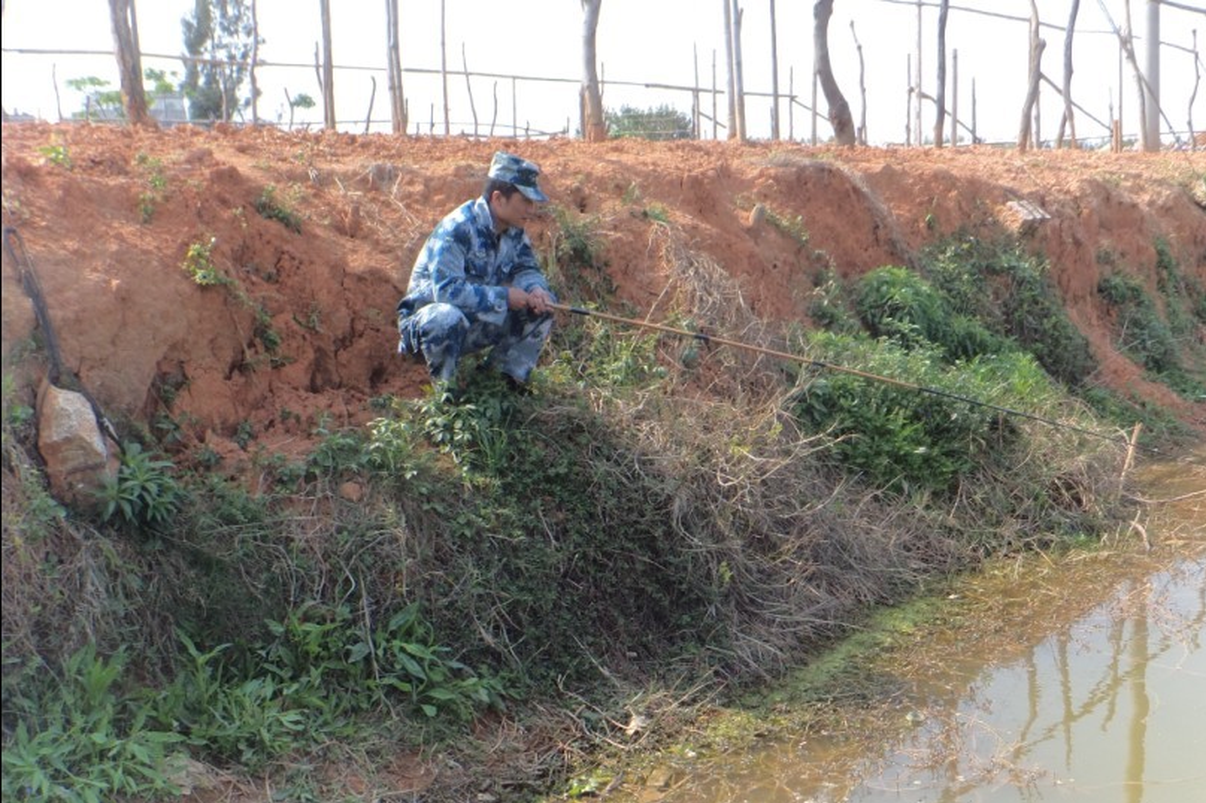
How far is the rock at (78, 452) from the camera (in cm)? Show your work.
Edges: (39, 387), (104, 495)
True span ≈ 39.5 cm
Span in the image = √((104 − 39)² + (495 − 387)²) = 126 px
Focal length ≈ 1180 px
Distance = focal length × true span / span in the image = 1180 × 39.5 / 126 = 369.9 cm
